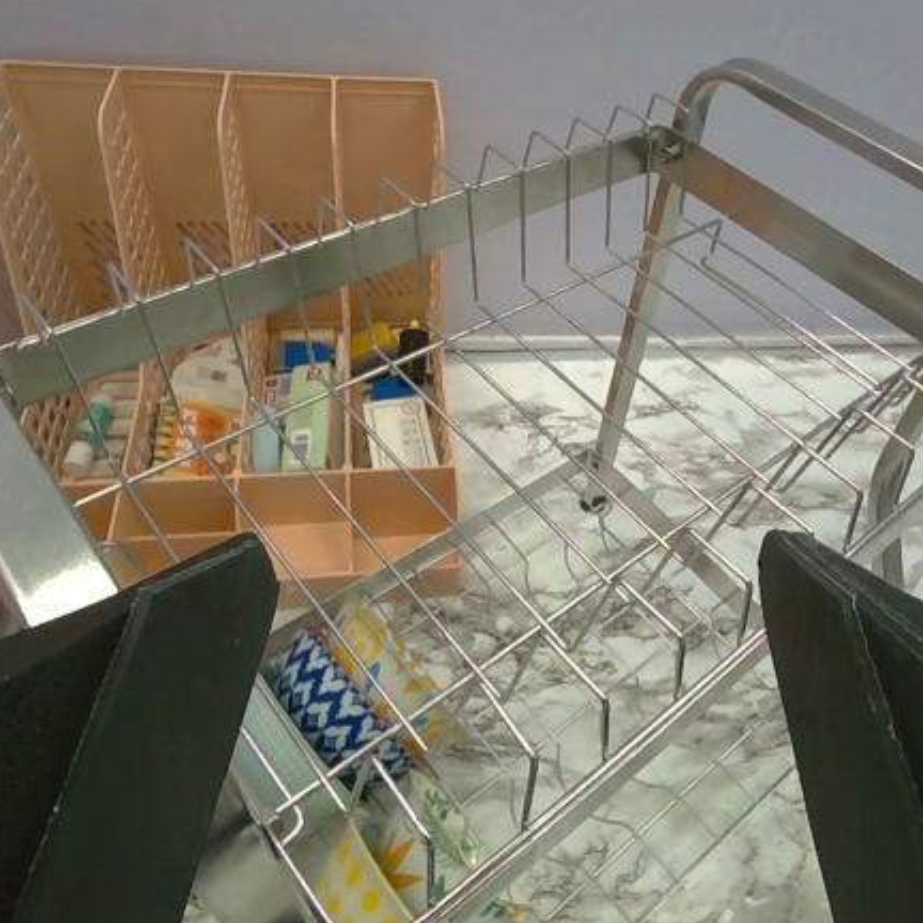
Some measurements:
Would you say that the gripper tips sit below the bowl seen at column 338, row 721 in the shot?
no
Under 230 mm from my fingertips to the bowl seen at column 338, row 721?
no
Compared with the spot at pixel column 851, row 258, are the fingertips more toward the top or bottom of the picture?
bottom
